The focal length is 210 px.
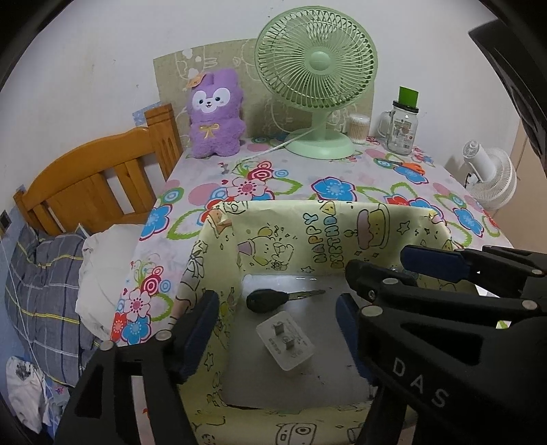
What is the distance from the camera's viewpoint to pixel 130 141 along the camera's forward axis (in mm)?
428

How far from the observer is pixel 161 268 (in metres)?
0.239

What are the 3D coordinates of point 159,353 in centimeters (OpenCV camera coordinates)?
(-4.4, 4.3, 6.2)

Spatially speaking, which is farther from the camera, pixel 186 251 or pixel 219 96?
pixel 219 96

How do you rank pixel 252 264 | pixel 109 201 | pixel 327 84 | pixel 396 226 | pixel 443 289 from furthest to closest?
pixel 109 201
pixel 327 84
pixel 252 264
pixel 396 226
pixel 443 289

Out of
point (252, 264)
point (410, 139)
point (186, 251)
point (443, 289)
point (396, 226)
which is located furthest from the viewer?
point (410, 139)

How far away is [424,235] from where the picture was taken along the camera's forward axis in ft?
0.513

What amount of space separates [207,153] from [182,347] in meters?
0.464

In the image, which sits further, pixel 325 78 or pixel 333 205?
pixel 325 78

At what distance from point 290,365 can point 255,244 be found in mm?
103

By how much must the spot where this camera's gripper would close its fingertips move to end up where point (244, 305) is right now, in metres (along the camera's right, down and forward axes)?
(-0.029, 0.029, 0.066)

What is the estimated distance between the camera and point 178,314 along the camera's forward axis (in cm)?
9.9

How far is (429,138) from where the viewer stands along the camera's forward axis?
55.4cm

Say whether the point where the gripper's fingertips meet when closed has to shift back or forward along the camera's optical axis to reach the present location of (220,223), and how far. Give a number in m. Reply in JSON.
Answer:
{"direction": "forward", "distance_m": 0.024}

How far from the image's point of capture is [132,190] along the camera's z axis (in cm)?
54.4

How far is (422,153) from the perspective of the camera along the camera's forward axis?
1.597 ft

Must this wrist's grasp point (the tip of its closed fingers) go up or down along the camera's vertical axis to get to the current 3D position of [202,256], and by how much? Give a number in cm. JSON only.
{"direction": "up", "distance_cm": 2.4}

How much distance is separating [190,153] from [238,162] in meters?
0.167

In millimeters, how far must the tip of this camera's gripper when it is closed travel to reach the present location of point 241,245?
68

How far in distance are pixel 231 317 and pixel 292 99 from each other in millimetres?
360

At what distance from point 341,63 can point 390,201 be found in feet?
0.819

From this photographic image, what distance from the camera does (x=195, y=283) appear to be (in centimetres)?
11.6

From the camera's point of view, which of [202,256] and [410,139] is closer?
[202,256]

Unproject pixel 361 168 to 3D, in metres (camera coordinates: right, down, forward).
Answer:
(0.178, -0.146, 0.392)

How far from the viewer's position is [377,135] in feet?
1.808

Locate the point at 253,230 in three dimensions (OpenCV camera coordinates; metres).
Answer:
(-0.018, -0.007, 0.172)
